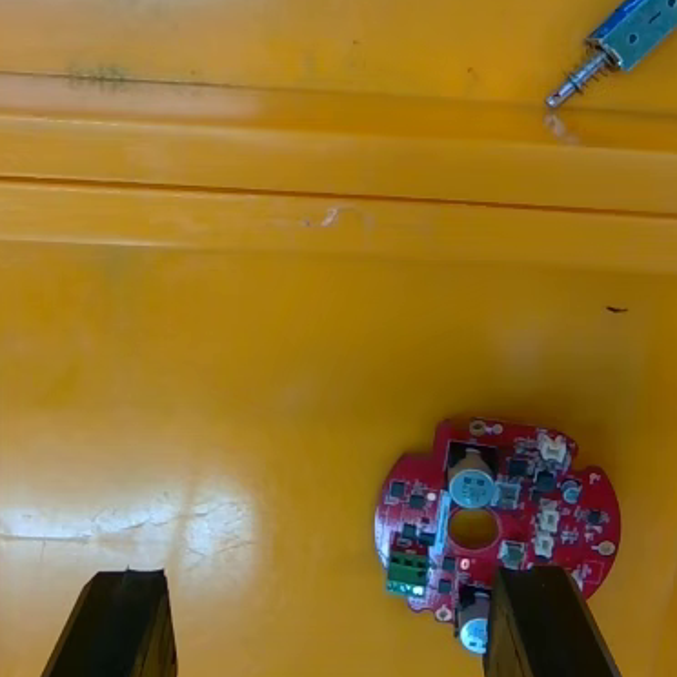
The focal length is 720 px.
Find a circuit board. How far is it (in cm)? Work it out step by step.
Pixel: (443, 532)
Endpoints: (409, 607), (576, 450)
Span in pixels = sqrt((576 - 409)**2 + (607 - 450)**2) = 229 px
Actual span ~ 8.7 cm
Distance from the camera = focal length * actual span / span in pixels = 720 * 8.7 / 229 = 27.4 cm
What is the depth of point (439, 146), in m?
0.168
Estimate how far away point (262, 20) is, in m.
0.219
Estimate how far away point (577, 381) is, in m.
0.262
